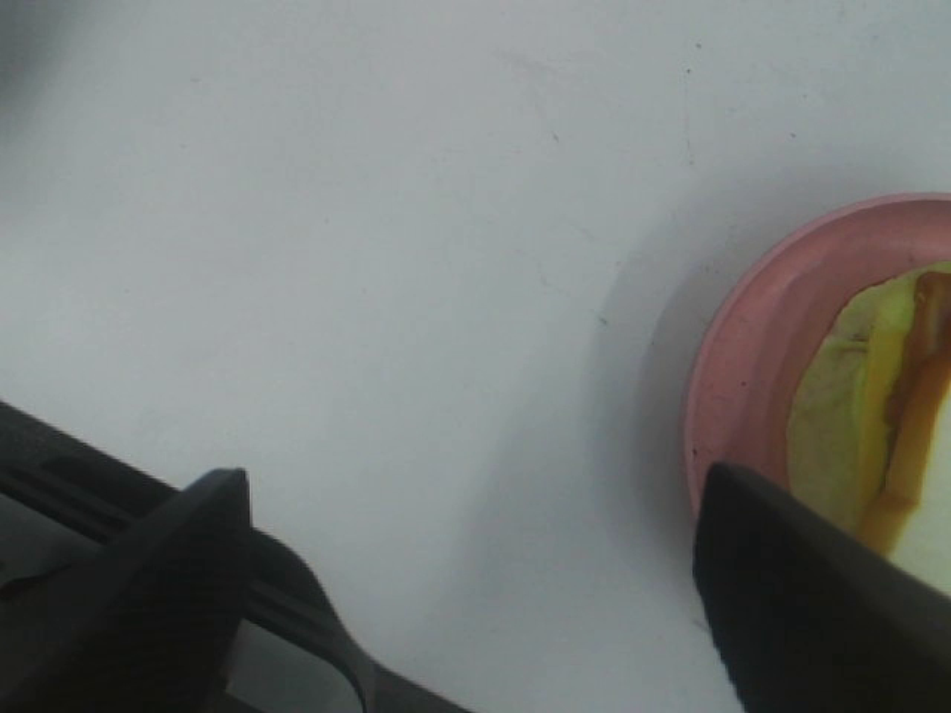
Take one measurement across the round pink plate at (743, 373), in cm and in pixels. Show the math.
Physical span ≈ 13.9 cm
Edges: (689, 488), (897, 197)
Span in the image = √((897 - 689)² + (488 - 197)²) = 358 px
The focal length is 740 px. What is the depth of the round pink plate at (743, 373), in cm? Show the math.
Depth = focal length · physical span / span in the image = 740 · 13.9 / 358 = 28.7 cm
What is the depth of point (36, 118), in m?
0.315
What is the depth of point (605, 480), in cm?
30.6
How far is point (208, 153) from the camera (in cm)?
31.7
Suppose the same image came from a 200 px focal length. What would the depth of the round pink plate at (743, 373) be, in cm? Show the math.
Depth = focal length · physical span / span in the image = 200 · 13.9 / 358 = 7.8 cm
